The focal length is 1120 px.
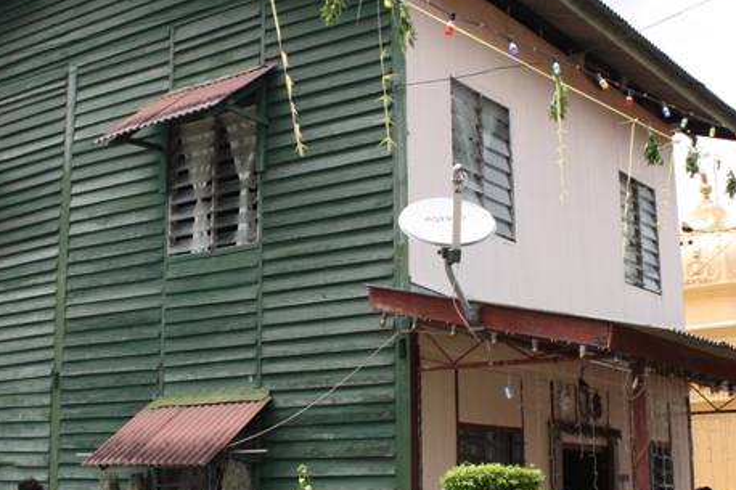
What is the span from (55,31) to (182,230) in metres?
3.33

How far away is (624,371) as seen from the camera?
1285 cm

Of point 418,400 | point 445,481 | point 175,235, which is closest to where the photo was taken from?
point 445,481

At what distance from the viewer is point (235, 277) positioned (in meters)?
10.4

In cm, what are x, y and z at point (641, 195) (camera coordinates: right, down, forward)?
(342, -62, 1427)

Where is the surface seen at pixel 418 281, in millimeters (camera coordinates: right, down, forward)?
(421, 309, 9431)

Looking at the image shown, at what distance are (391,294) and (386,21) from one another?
265 centimetres

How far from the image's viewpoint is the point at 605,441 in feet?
41.4

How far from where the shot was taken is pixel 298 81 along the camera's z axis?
10297 mm

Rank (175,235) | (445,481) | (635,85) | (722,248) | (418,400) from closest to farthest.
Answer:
(445,481) < (418,400) < (175,235) < (635,85) < (722,248)

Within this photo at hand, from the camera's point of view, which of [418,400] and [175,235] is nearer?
[418,400]

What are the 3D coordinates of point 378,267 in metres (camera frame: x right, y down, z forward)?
(0.09, 0.19, 9.44)

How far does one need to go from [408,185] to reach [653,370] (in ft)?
8.11

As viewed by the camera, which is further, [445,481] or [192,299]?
[192,299]

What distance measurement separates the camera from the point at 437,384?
379 inches

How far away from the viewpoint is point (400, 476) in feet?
29.2

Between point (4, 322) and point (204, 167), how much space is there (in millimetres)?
3193

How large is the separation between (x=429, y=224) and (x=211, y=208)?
312 cm

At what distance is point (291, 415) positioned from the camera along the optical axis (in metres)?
9.68

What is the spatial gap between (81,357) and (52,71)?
3.38 metres

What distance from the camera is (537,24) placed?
12.0m

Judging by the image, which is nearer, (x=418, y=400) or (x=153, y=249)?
(x=418, y=400)

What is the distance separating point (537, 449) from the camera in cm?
1123
